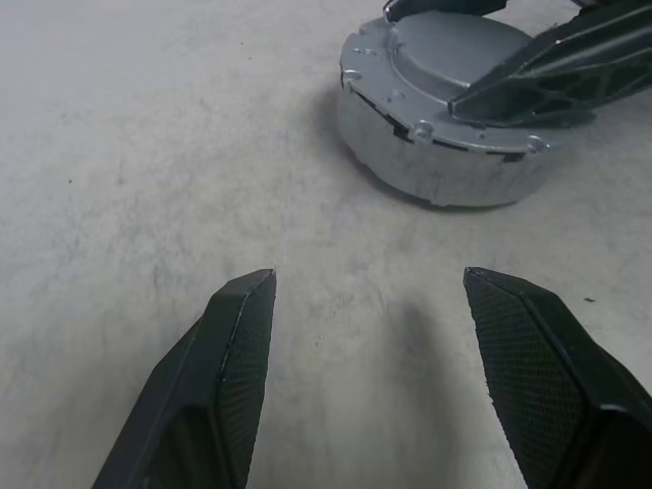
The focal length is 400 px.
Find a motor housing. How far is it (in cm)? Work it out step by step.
Location: (437, 168)
Opposite edges: (337, 103), (606, 103)
Size in pixels = 606 - 337 = 269 px
True size ≈ 8.4 cm
Depth = focal length * true size / size in pixels = 400 * 8.4 / 269 = 12.5 cm
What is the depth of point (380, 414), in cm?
10.0
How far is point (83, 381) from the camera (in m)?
0.101
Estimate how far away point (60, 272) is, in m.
0.120
